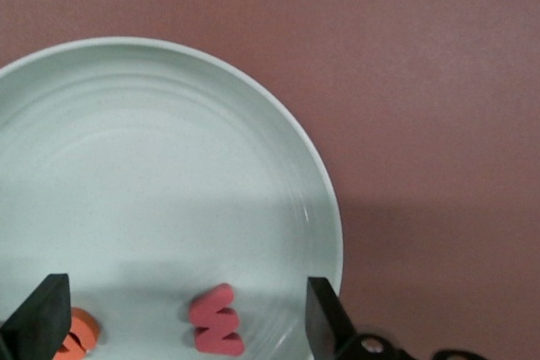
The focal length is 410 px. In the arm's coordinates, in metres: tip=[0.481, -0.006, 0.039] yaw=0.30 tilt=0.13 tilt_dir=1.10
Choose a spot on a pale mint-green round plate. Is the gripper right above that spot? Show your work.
Pale mint-green round plate: at (129, 164)
Going straight down, the gripper lands at: (189, 256)
Error right in the picture ≈ -0.029 m
Error up in the picture ≈ 0.047 m
Picture right, in the arm's axes = (cos(yaw), sin(yaw)) = (cos(0.30), sin(0.30)) = (0.955, 0.296)
Picture up, in the arm's axes = (-sin(yaw), cos(yaw)) = (-0.296, 0.955)
Move = error right × picture right + error up × picture up = -0.029 × (0.955, 0.296) + 0.047 × (-0.296, 0.955) = (-0.042, 0.036) m
Target = tip + move = (0.481, -0.006) + (-0.042, 0.036) = (0.439, 0.030) m
Distance to move = √((-0.042)² + 0.036²) = 0.055 m
Lined up (within 0.02 m)? 0.055 ≥ 0.02, so no
